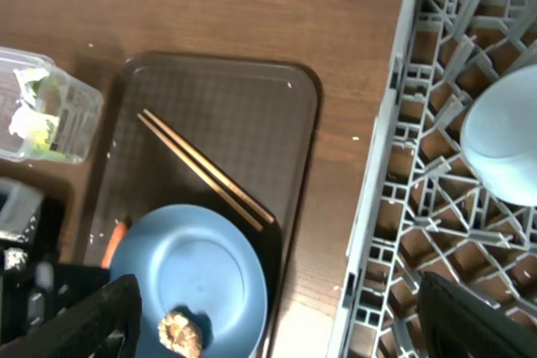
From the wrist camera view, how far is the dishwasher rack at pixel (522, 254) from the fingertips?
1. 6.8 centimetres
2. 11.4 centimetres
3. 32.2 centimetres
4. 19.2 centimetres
3. 32.2 centimetres
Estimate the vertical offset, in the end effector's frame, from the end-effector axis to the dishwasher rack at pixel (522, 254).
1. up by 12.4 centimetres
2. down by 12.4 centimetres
2. down by 12.4 centimetres
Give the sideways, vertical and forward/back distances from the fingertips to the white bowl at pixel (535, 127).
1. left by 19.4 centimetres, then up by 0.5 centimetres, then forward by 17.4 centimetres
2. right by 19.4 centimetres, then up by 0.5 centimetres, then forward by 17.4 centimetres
2. right by 19.4 centimetres, then up by 0.5 centimetres, then forward by 17.4 centimetres
